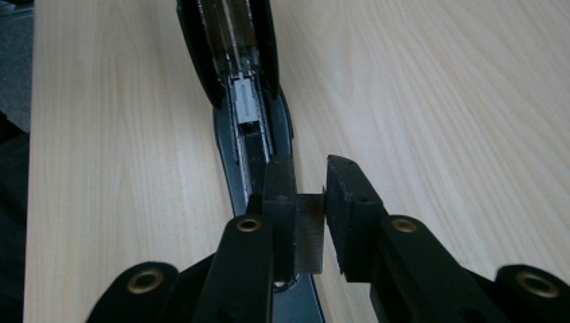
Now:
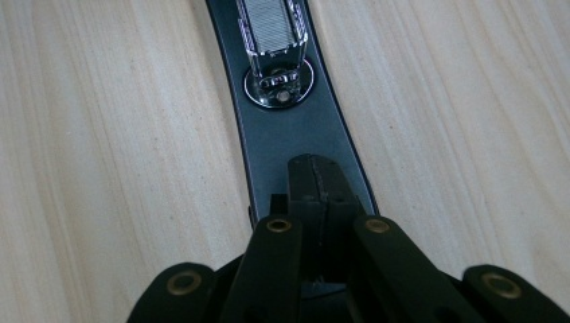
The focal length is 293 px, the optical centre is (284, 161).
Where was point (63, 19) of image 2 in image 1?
[136, 200]
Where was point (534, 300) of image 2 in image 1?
on the gripper
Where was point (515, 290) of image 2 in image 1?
on the gripper
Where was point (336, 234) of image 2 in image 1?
on the gripper
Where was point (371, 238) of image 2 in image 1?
on the gripper
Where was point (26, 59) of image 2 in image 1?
[107, 227]
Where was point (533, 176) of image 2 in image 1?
out of view
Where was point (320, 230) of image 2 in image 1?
on the gripper
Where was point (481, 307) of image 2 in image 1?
on the gripper
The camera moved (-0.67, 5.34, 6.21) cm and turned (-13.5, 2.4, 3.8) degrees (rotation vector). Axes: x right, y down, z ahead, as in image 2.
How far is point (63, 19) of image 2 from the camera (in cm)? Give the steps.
Same point in image 1: (136, 200)
Lens distortion: small
Corrected for the turn = (136, 200) rotated by (13.5, -2.4, -3.8) degrees = (122, 141)
Shift in y = 141 - 19 = 122 px
Pixels from centre = 141 - 161 = -20 px
Depth = (focal length * move down - pixels from centre * move ahead) / shift = (293 * 5.34 - (-20) * 6.21) / 122 = (1564.62 - (-124.2)) / 122 = 1688.82 / 122 = 13.8 cm
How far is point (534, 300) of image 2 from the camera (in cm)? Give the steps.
Same point in image 1: it moves with the camera, so can't triangulate
Depth by eye ~ 5.2 cm
